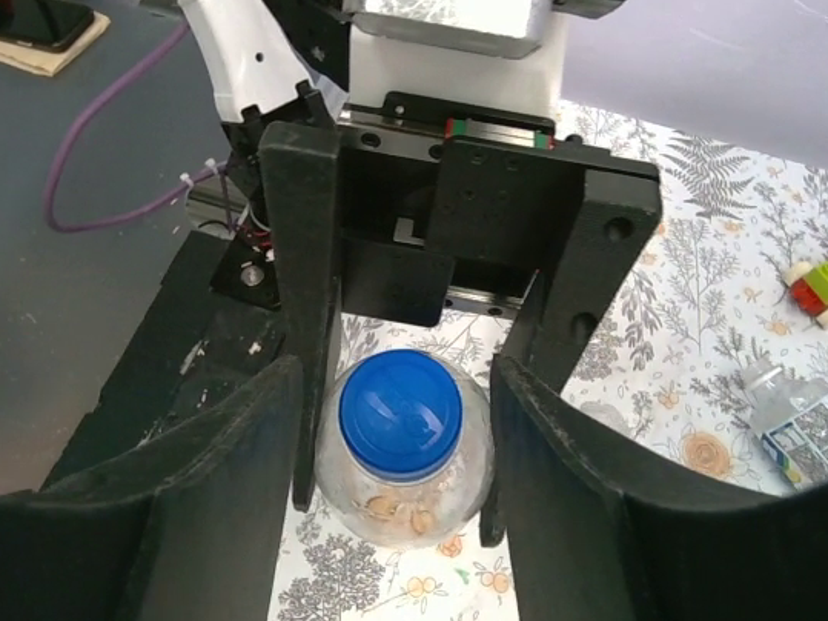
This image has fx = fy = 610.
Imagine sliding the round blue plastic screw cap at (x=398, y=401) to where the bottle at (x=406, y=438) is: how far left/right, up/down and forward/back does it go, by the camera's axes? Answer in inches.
Right by 0.1 inches, down by 0.3 inches, back by 0.1 inches
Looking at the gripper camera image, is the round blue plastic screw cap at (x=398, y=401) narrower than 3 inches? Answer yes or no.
Yes
